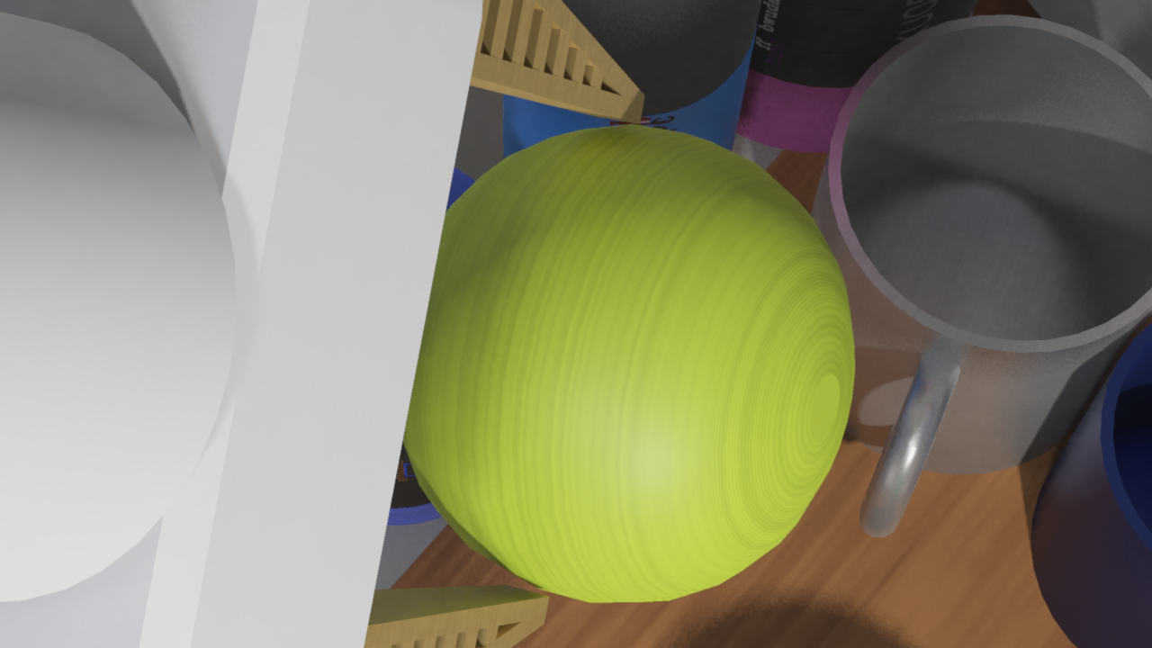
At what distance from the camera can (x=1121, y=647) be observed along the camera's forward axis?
0.662 meters

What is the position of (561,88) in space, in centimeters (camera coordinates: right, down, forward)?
(-0.2, -3.5, 39.2)

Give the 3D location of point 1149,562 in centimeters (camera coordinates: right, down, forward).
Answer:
(13.3, 5.5, 61.0)

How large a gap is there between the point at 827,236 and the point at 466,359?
0.830ft

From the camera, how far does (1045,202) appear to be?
2.375ft

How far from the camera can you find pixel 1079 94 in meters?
0.668

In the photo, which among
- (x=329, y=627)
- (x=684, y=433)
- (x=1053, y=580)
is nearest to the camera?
(x=329, y=627)

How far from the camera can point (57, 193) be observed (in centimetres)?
26.1

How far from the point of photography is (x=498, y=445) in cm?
40.1

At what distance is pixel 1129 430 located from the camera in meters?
0.703

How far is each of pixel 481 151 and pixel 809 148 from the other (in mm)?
92

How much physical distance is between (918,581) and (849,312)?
0.902 ft

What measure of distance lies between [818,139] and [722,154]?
0.311 meters

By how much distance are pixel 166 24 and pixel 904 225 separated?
17.68 inches

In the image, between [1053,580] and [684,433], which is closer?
[684,433]

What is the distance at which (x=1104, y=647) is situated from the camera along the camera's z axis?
0.669 meters

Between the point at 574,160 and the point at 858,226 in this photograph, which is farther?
the point at 858,226

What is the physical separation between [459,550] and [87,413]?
426 mm

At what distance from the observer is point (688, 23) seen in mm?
580

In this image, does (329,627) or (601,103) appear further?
(601,103)

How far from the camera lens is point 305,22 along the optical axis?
0.291 m

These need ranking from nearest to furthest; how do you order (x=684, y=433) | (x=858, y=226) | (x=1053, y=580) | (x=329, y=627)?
(x=329, y=627) → (x=684, y=433) → (x=1053, y=580) → (x=858, y=226)

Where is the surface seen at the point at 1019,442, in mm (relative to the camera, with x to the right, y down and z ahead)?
(115, 31, 681)
